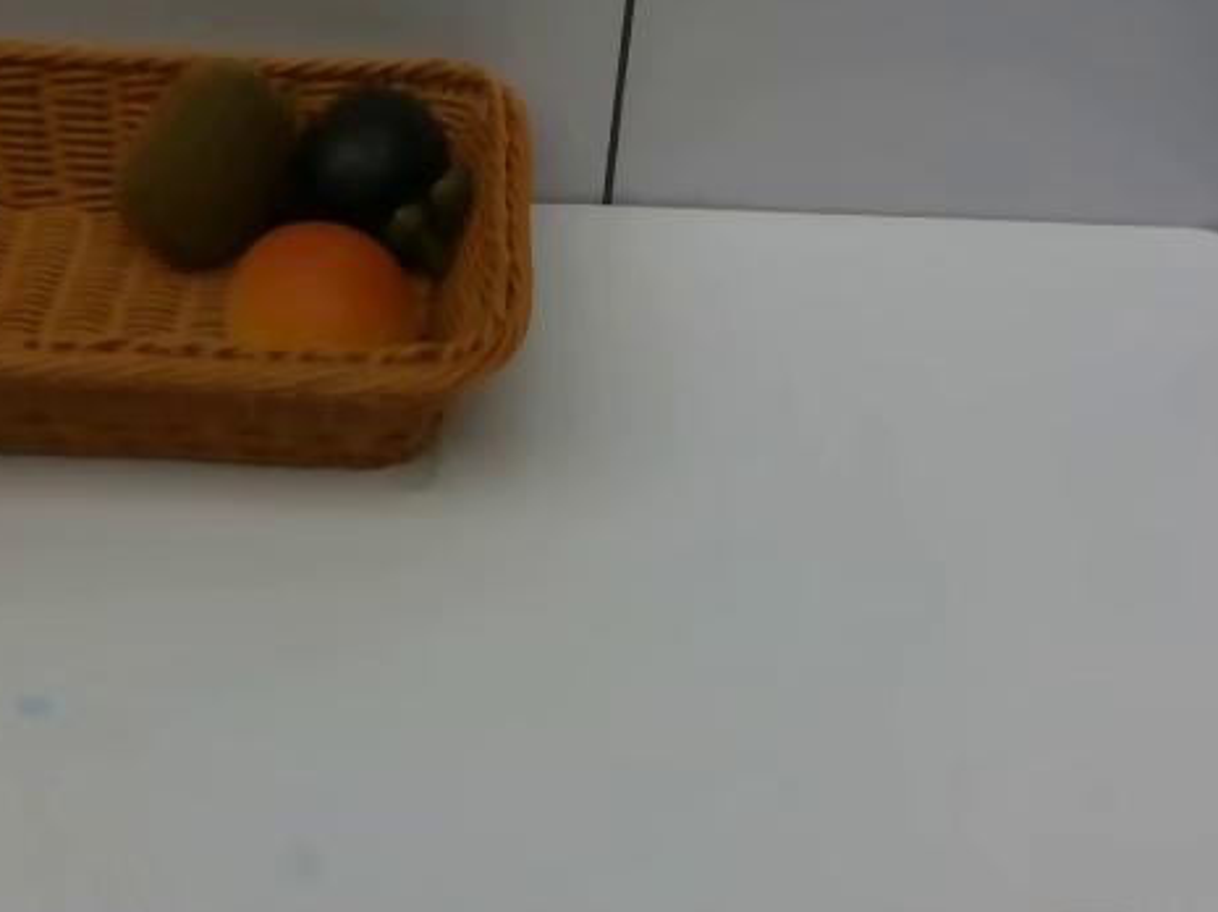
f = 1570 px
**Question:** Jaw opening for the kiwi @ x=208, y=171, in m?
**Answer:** 0.065m

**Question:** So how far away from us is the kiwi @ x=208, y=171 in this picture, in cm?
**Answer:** 65.4cm

